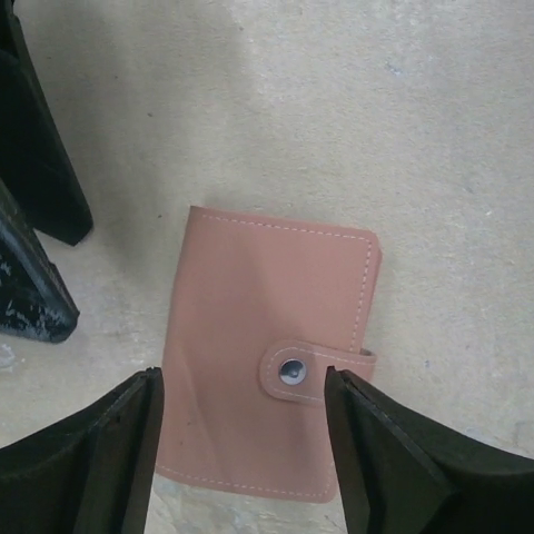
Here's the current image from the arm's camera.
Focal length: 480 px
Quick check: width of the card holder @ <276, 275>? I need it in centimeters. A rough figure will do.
8 centimeters
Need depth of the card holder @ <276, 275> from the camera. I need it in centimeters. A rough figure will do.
18 centimeters
